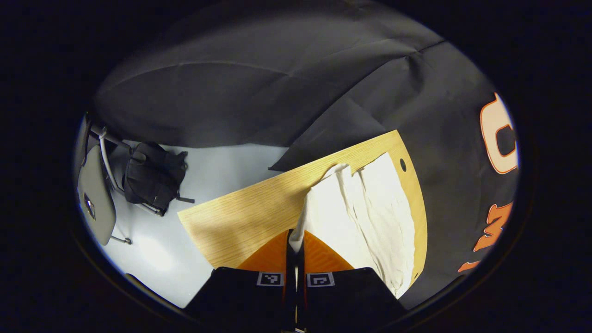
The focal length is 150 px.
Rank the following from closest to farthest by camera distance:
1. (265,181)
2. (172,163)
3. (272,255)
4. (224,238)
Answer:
(272,255)
(224,238)
(265,181)
(172,163)

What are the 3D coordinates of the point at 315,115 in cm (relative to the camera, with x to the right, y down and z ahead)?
(8.6, -26.8, 60.7)

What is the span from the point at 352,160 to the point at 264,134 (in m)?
0.54

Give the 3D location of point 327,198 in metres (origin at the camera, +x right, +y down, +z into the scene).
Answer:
(0.046, 0.049, 0.210)

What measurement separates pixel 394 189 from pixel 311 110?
0.45 meters

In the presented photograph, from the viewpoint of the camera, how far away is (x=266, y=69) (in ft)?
1.03

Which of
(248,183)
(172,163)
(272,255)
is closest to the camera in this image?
(272,255)

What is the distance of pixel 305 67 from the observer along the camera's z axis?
1.076 ft

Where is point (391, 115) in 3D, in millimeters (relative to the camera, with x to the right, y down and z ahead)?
(387, -245, 466)

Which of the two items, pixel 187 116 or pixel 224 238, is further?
pixel 187 116

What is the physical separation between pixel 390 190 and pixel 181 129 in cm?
78.1

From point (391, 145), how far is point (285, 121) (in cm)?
44.7

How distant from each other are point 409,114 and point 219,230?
2.257ft

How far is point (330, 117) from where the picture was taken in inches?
22.00

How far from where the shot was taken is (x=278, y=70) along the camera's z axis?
323 mm

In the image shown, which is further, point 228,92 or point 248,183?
point 248,183

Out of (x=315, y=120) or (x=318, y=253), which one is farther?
(x=315, y=120)

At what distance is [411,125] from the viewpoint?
17.35 inches

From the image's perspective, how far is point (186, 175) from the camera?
25.41 inches

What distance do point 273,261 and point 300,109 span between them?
0.57 m

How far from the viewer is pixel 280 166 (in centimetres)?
92.7

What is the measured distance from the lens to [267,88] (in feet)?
1.29

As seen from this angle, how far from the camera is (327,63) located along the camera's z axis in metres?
0.31
